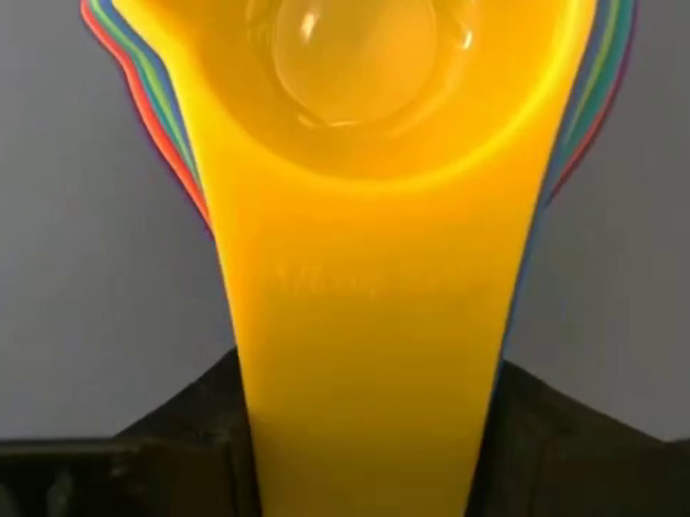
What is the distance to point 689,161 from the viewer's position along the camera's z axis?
0.138 metres

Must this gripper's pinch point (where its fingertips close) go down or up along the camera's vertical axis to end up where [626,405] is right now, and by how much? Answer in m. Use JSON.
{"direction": "down", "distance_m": 0.027}

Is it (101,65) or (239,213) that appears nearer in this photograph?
(239,213)

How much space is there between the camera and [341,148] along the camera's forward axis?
0.217ft

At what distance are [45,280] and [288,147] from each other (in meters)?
0.111

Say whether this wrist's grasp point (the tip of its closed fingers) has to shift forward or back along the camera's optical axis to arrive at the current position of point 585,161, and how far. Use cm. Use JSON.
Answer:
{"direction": "forward", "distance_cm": 2.8}

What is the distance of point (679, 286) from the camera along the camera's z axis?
0.479 feet

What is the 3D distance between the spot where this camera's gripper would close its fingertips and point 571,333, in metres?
0.076

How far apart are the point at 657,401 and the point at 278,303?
14.3cm

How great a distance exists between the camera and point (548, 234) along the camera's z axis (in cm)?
14.1

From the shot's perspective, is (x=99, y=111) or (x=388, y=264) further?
(x=99, y=111)

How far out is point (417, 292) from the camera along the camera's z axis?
6.8cm

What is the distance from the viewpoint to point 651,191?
0.140 m

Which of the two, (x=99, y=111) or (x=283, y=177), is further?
(x=99, y=111)

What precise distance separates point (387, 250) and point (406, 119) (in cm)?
1.9

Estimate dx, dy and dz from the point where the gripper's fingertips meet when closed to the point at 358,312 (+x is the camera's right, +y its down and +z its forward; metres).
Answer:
(0.000, -0.012, -0.041)

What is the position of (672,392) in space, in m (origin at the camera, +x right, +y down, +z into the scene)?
(0.102, 0.042, 0.152)

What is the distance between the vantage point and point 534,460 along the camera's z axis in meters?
0.062

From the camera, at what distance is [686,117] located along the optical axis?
13.6 centimetres

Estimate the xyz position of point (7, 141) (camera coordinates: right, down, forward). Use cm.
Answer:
(-9.6, -3.4, 12.6)

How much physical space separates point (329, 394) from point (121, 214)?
0.093m

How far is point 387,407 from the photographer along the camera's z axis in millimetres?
73

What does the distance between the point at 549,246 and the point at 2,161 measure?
162 millimetres

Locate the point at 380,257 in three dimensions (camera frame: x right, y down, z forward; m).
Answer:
(0.005, 0.000, 0.066)
